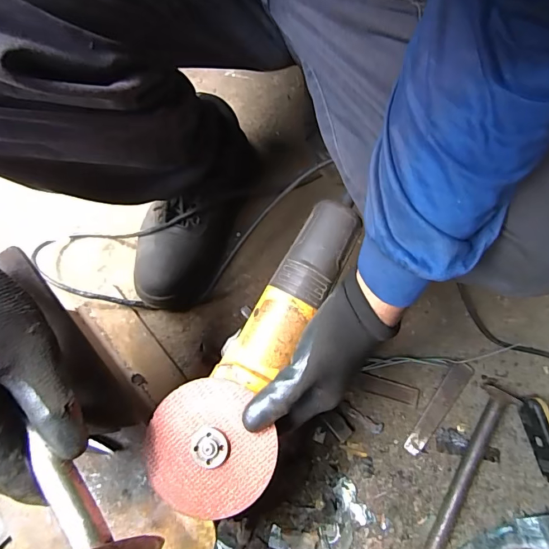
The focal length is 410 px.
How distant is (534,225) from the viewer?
30.0 centimetres

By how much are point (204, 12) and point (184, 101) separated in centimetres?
7.3

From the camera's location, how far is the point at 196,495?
32.6cm

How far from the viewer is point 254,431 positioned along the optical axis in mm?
330

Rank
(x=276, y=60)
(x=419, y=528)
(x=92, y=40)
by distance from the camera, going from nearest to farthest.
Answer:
(x=92, y=40)
(x=276, y=60)
(x=419, y=528)

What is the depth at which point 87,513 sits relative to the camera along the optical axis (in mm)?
241

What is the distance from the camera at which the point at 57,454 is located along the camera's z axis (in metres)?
0.26

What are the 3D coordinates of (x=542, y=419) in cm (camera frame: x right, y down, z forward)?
(35.9, 19.4, 52.7)

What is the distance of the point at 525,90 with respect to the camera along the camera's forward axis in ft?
0.69

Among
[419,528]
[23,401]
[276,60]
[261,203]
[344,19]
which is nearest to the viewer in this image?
[23,401]

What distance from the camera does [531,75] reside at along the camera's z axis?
208mm

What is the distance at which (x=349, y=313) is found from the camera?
1.072ft

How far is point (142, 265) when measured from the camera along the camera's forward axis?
58.7 centimetres

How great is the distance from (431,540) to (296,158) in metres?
0.58

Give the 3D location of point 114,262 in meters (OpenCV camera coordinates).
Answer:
(-0.247, -0.020, 0.650)

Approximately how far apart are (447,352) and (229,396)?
39.1 centimetres

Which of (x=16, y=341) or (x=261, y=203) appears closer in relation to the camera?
(x=16, y=341)

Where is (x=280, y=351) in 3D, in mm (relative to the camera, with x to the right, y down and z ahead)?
(6, 68, 362)

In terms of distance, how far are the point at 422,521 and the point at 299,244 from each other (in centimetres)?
42.6

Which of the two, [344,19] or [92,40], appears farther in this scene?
[344,19]

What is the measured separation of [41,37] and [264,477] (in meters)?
0.32

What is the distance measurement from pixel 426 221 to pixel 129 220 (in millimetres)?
481
